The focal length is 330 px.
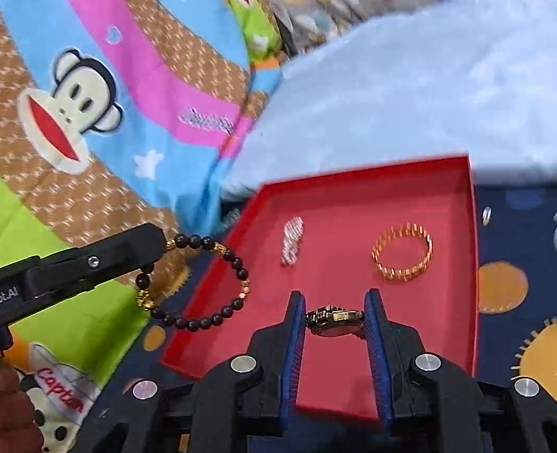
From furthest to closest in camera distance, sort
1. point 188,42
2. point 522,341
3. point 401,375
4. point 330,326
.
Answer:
point 188,42, point 522,341, point 330,326, point 401,375

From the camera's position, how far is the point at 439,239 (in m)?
0.269

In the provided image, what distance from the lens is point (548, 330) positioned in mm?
159

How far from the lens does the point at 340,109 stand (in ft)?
1.585

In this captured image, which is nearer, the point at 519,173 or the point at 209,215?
the point at 519,173

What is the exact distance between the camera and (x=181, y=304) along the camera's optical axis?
0.386 meters

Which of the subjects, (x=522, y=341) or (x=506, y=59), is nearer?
(x=522, y=341)

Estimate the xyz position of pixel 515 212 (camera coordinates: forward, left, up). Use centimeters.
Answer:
(24.4, -21.6, 1.2)

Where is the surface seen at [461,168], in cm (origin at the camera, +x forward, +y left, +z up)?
(27.2, -17.3, 5.6)

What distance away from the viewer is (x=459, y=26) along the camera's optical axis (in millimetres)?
613

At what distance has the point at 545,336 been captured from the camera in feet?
0.519

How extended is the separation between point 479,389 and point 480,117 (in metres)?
0.358

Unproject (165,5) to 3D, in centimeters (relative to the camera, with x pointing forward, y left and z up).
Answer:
(60.8, 29.2, 50.7)

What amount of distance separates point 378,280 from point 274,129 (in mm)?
345

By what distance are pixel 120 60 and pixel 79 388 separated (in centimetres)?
54.2

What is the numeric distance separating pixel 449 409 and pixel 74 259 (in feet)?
0.455

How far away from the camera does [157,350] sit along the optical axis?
0.343m

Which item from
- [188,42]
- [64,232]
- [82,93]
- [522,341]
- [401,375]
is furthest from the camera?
[188,42]

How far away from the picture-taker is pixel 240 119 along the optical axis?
589mm

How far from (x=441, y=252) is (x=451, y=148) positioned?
12.3cm

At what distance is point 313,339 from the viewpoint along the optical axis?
0.262 metres

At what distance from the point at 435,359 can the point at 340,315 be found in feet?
0.189

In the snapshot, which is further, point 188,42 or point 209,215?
point 188,42
